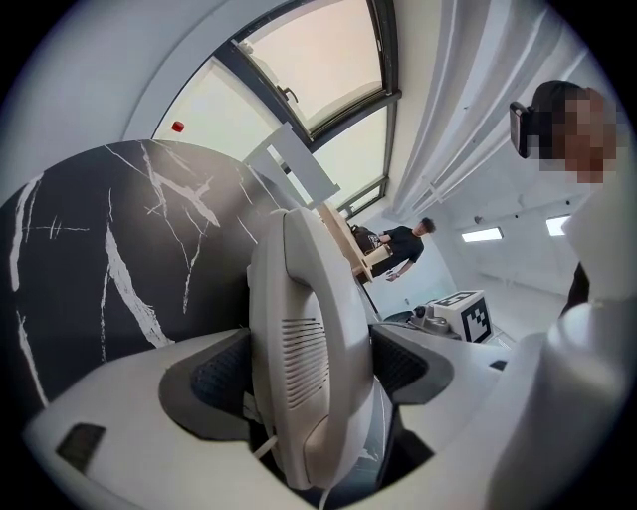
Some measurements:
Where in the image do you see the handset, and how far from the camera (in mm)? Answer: (304, 329), 87 mm
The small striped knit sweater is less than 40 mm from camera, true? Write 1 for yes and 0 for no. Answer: Not in frame.
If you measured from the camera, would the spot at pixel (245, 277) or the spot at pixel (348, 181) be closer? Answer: spot at pixel (245, 277)
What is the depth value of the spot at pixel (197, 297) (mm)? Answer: 89
